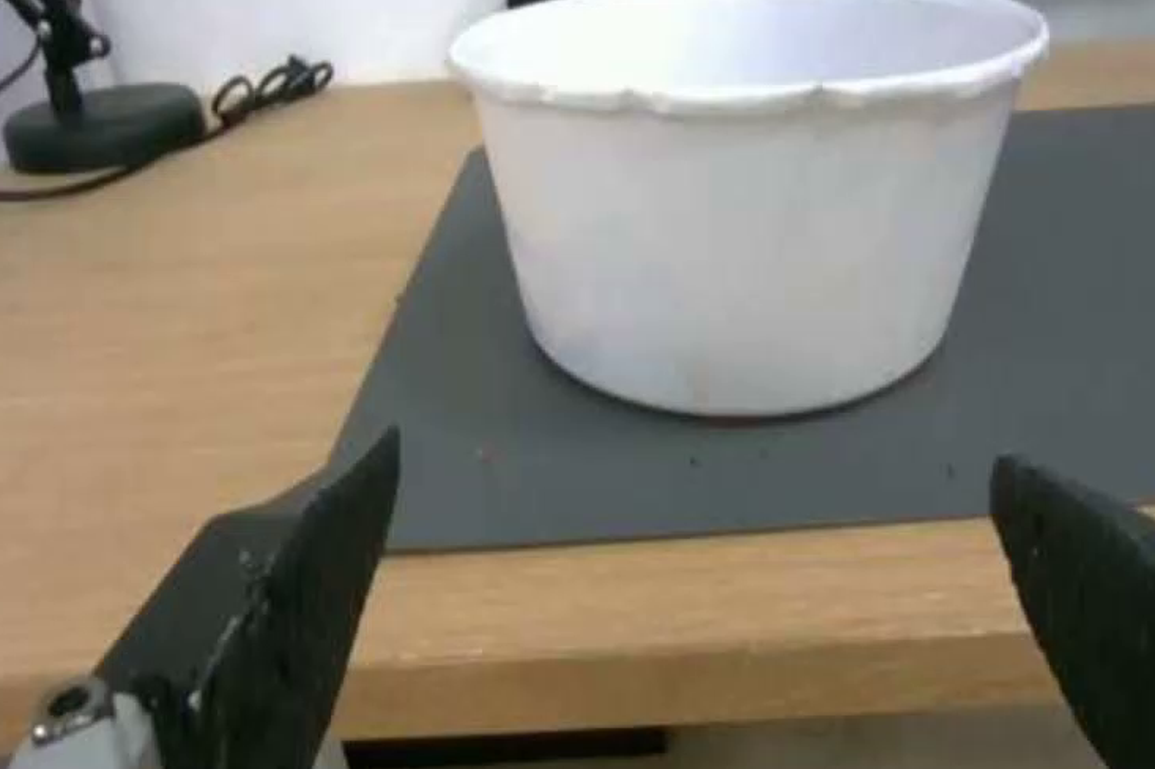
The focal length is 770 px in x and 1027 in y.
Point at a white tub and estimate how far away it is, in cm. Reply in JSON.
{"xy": [741, 166], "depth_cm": 23.3}
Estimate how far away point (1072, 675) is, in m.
0.102
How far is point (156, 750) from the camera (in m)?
0.074
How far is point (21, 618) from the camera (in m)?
0.238
